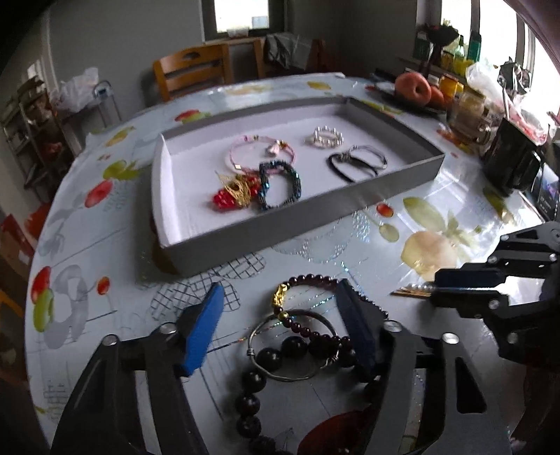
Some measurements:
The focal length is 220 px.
Query: What's the camera's distance to the gold charm at x=279, y=296 (centimeters)? Roughly is fine. Tell me briefly.
Result: The gold charm at x=279, y=296 sits about 12 centimeters away.
Query: I'm trying to tell which is farther from the camera, the plate at x=401, y=101 or the grey tray at x=280, y=224. Tell me briefly.
Result: The plate, it's more distant.
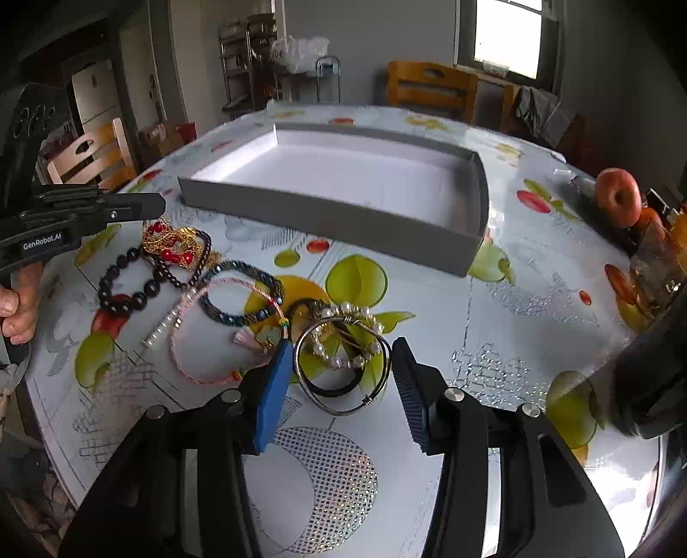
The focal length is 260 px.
Query: What's the camera's distance to the spot at pixel x=299, y=231 (centimeters)? Roughly is fine. Tell me briefly.
Result: The spot at pixel x=299, y=231 sits about 21 centimeters away.
Query: I'm trying to tell which is farther from the camera, the spot at pixel x=488, y=425 or the spot at pixel x=197, y=98. Tell me briefly.
Result: The spot at pixel x=197, y=98, it's more distant.
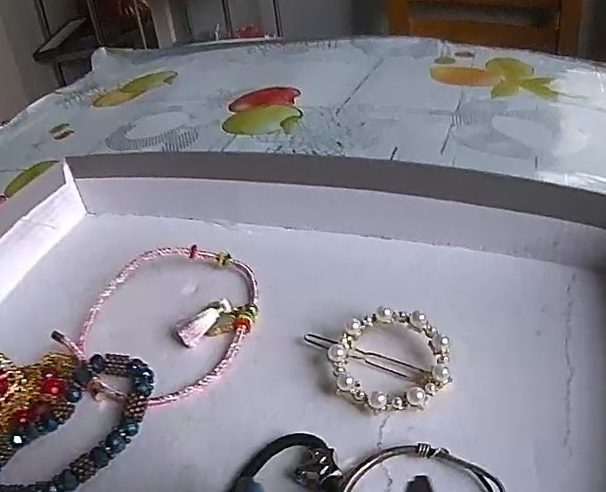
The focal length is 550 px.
Query: What's the camera's distance to the white tray at x=363, y=181 (centimeters)? Roughly is fine. Tell me briefly.
Result: The white tray at x=363, y=181 sits about 22 centimeters away.
Query: I'm trying to tell which is farther from the camera, the spot at pixel x=316, y=406 or the spot at pixel x=354, y=30. Tell me briefly.
Result: The spot at pixel x=354, y=30, it's more distant.
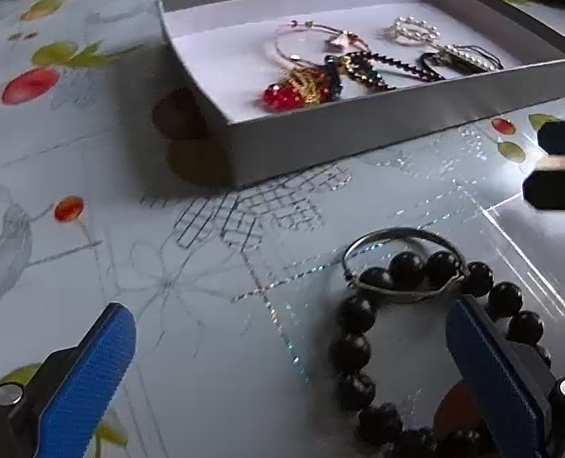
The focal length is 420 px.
Query: What's the camera's distance to the worktop at x=34, y=219 (centimeters)? Roughly is fine. Tell me briefly.
Result: The worktop at x=34, y=219 sits about 18 centimeters away.
Query: I'm trying to tell which is farther from the camera, the spot at pixel x=180, y=425 or the grey tray at x=401, y=134. Tell me briefly.
Result: The grey tray at x=401, y=134, it's more distant.
